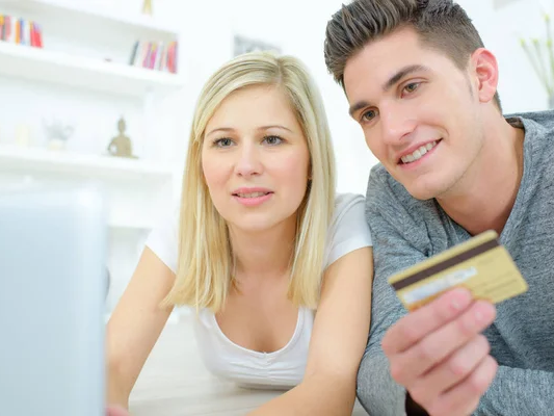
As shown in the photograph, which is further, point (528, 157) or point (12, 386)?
point (528, 157)

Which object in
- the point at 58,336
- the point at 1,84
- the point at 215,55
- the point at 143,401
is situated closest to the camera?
the point at 58,336

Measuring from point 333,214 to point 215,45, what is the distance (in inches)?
110

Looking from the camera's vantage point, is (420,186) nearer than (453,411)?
No

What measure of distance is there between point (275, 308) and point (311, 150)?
0.40 metres

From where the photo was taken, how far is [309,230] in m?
1.26

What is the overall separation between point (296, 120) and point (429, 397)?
76 cm

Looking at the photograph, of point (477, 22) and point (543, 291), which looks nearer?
point (543, 291)

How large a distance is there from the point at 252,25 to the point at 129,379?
10.7 ft

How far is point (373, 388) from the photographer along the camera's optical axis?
91cm

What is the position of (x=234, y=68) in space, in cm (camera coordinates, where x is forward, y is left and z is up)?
(124, 10, 33)

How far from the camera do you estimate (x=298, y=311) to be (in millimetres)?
1253

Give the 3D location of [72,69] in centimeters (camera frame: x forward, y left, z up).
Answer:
(305, 118, 80)

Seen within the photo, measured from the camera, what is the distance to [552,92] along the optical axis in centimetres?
306

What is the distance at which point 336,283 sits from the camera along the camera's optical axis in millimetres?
1147

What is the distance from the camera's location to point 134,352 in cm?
119

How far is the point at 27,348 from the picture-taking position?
342 mm

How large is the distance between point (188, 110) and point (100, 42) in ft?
2.32

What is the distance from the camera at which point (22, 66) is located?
300 cm

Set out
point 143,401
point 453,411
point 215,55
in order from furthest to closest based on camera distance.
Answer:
point 215,55 > point 143,401 > point 453,411

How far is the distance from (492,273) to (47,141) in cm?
300

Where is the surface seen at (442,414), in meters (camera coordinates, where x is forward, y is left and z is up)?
(0.65, -0.20, -0.25)

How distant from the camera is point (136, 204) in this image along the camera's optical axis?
3.52 metres
